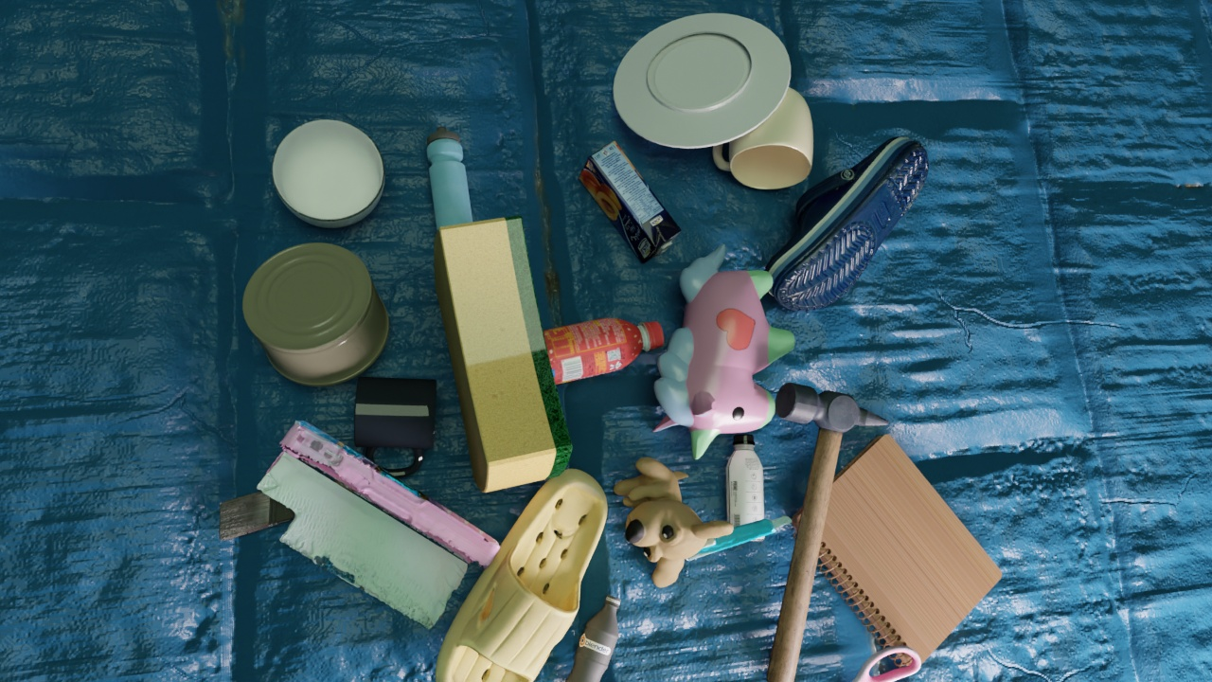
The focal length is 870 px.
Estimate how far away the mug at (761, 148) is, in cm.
103.3
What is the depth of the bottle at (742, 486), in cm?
95.9
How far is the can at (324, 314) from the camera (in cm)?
87.1
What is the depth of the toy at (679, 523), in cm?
91.3
